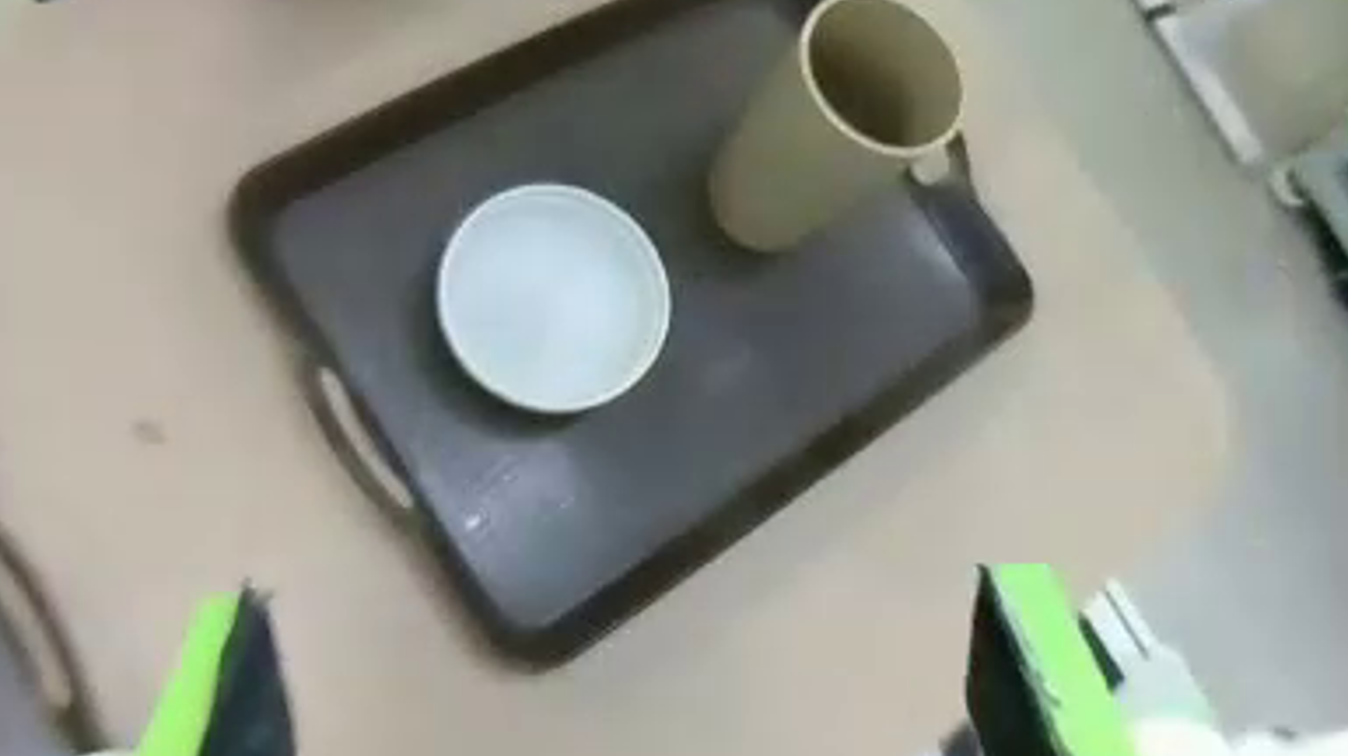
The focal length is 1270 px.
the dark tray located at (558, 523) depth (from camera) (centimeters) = 62.1
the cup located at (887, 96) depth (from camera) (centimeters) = 64.3
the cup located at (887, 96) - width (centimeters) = 7.8
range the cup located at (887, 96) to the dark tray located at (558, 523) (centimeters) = 27.3
